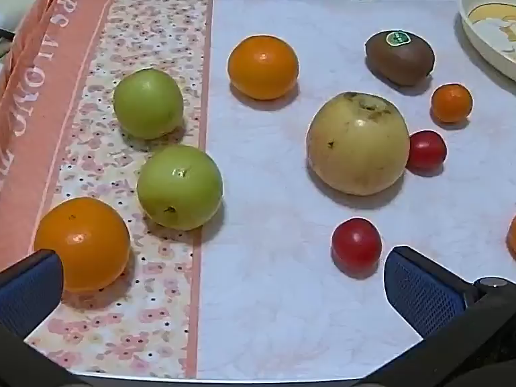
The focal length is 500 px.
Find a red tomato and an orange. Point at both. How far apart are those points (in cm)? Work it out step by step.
Red tomato: pixel (354, 242), depth: about 29.5 cm
Orange: pixel (86, 233), depth: about 27.5 cm
Difference in the image plane: about 15.8 cm
Depth difference = 29.5 - 27.5 = 2.0 cm
Distance = sqrt(difference in the image plane^2 + depth difference^2) = sqrt(15.8^2 + 2.0^2) = 15.9 cm
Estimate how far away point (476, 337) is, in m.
0.072
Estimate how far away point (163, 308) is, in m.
0.289
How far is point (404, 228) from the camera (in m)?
0.326
